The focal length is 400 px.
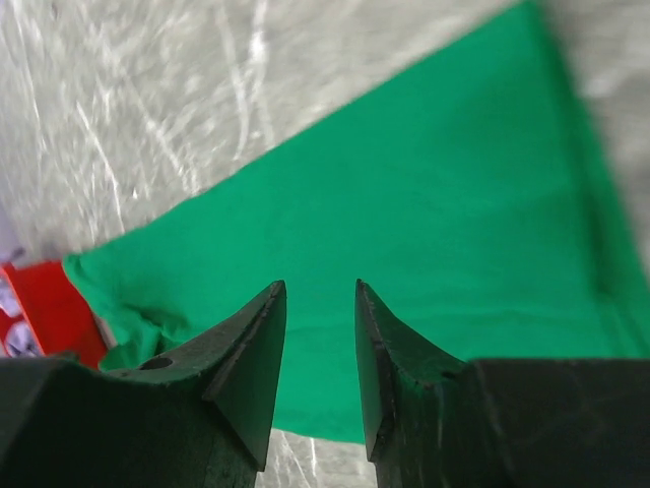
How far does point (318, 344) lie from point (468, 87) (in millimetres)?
203

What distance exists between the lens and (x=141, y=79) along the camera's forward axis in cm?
34.2

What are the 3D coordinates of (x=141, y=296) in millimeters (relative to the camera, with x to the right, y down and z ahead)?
(-215, 61, 445)

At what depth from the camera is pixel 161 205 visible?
383mm

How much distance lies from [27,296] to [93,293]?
0.13m

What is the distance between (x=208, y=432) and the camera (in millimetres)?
64

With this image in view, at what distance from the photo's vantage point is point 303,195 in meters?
0.27

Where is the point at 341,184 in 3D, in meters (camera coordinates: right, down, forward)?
(0.005, -0.035, 0.243)

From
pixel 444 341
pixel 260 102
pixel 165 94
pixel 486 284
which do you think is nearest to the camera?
pixel 486 284

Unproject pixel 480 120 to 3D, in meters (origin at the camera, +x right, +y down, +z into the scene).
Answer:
(0.068, -0.056, 0.182)

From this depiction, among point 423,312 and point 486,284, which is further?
point 423,312

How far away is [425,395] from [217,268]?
324 millimetres

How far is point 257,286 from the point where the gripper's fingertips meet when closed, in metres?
0.18

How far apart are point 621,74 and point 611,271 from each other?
7.9cm

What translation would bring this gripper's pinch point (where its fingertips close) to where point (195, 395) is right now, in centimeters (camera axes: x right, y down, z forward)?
(-1.5, 0.4, -9.1)

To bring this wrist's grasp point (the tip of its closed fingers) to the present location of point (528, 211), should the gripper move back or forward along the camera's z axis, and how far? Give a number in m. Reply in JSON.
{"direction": "forward", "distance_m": 0.033}

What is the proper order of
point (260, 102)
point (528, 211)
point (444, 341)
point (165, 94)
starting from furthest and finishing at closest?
point (165, 94), point (260, 102), point (444, 341), point (528, 211)

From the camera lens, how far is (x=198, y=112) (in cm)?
30.9

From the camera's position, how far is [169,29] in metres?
0.30

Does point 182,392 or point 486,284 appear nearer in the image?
point 182,392

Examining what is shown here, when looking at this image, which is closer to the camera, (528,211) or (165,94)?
(528,211)

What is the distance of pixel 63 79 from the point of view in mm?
433

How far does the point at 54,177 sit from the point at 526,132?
1.929ft

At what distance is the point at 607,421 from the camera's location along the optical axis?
31mm

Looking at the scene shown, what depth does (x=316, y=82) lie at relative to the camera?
0.772ft

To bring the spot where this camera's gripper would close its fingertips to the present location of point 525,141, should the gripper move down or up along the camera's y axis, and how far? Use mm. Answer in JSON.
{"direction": "up", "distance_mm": 62}

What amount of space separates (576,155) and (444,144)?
0.06 metres
